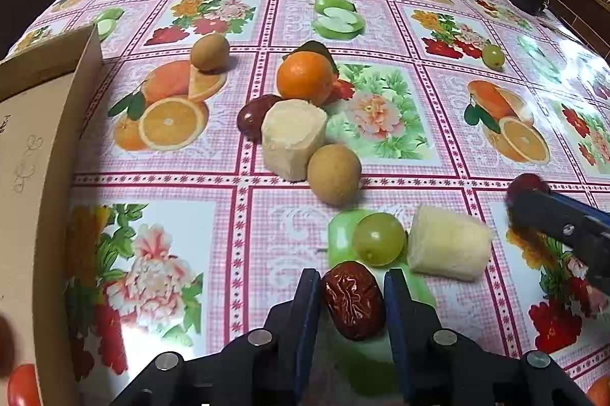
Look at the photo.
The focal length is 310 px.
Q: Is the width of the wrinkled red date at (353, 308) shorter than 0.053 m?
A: yes
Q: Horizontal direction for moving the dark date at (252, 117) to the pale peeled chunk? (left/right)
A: right
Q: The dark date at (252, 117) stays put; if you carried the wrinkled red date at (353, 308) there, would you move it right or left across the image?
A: left
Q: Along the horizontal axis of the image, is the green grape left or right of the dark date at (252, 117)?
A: right
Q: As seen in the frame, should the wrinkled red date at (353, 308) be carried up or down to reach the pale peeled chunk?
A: up
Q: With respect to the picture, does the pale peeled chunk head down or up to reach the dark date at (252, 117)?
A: up
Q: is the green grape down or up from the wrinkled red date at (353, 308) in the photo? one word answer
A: up
